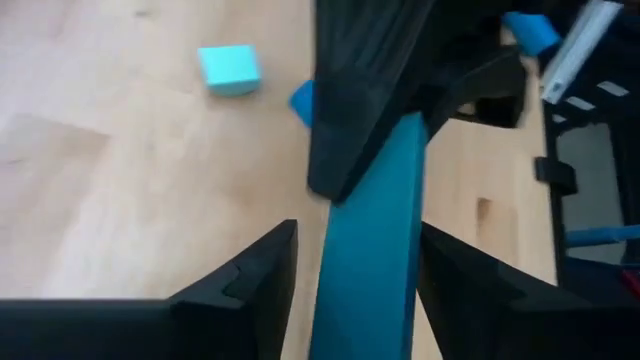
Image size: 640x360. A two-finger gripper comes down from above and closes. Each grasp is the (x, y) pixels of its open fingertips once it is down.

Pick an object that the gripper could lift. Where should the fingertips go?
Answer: [[220, 45], [238, 108]]

